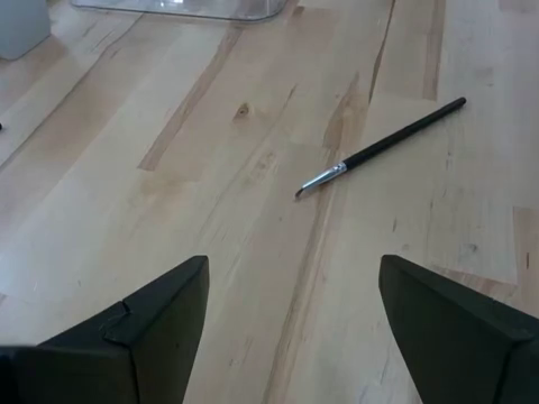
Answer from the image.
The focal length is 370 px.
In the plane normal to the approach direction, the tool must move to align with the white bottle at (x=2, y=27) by 223 millimeters to the left and 92 millimeters up.
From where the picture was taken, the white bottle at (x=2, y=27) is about 292 millimeters away.
